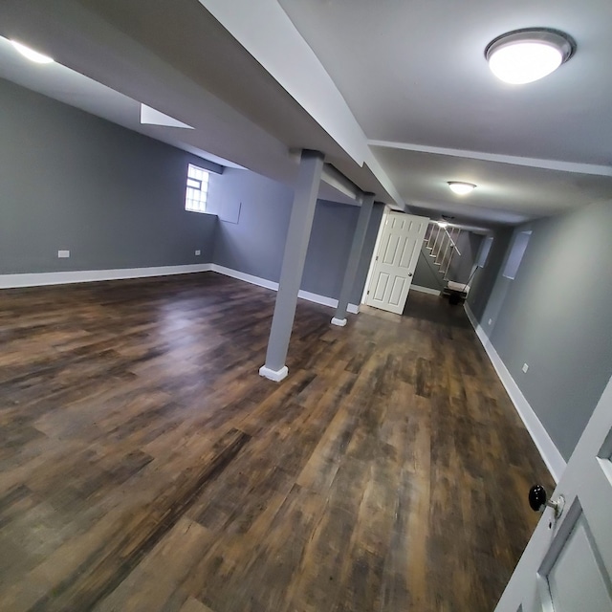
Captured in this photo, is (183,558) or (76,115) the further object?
(76,115)

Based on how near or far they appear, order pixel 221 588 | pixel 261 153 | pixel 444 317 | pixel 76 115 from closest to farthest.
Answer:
pixel 221 588 → pixel 261 153 → pixel 76 115 → pixel 444 317

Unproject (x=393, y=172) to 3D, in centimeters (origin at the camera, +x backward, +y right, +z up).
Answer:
(-379, 107, 162)

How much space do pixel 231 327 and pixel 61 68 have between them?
120 inches

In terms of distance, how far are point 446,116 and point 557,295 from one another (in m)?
2.60

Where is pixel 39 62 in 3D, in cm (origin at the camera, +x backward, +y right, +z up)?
(-264, -226, 207)

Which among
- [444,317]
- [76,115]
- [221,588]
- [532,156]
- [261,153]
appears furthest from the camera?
[444,317]

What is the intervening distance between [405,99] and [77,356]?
3257mm

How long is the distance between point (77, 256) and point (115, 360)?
2697 mm

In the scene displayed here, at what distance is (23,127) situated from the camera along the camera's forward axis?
11.9 ft

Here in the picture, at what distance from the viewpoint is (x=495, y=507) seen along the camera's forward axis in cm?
204

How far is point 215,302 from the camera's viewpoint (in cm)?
521

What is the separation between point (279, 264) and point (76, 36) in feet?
17.1

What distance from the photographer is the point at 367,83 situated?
1.78 metres

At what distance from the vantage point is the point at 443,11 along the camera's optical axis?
3.69ft

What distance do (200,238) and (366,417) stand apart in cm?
551

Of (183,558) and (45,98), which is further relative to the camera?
(45,98)

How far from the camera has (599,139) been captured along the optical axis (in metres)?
1.84

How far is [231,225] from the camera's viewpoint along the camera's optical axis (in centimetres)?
704

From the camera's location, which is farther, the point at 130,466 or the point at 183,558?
the point at 130,466

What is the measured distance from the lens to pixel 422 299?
31.3 ft

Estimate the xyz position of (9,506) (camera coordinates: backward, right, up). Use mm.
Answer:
(-1448, -1383, -933)

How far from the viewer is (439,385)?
377cm
